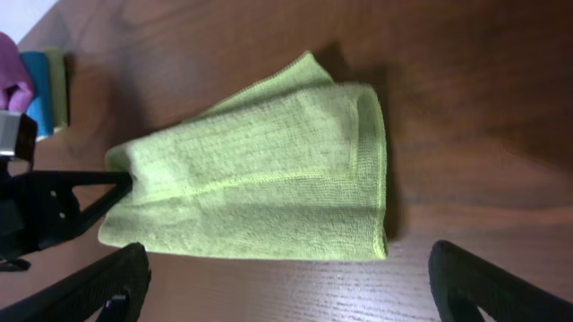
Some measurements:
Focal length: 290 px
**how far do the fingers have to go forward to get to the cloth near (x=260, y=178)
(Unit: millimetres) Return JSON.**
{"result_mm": 110}

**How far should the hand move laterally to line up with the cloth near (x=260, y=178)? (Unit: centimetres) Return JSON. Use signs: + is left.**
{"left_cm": 1.7}

